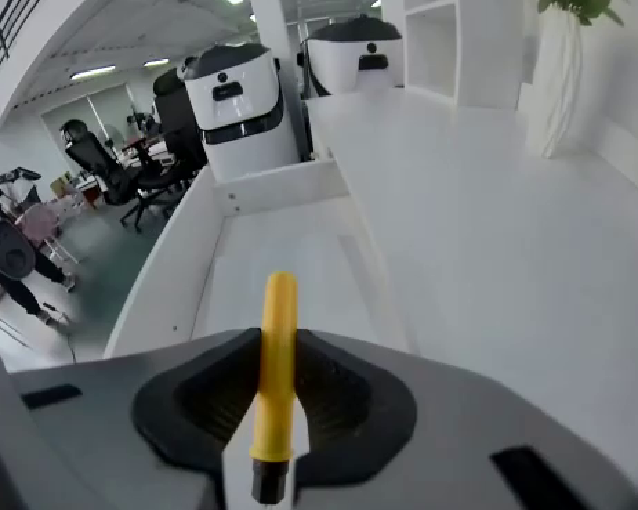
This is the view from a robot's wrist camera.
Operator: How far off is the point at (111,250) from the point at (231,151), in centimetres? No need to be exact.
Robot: about 161 centimetres
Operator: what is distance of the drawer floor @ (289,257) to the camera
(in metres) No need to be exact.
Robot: about 0.32 metres
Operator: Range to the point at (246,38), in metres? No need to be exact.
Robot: about 3.62 metres
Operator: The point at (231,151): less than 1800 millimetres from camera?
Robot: yep
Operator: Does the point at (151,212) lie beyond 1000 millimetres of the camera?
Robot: yep
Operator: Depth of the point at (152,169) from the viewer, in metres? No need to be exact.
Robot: about 1.31 metres
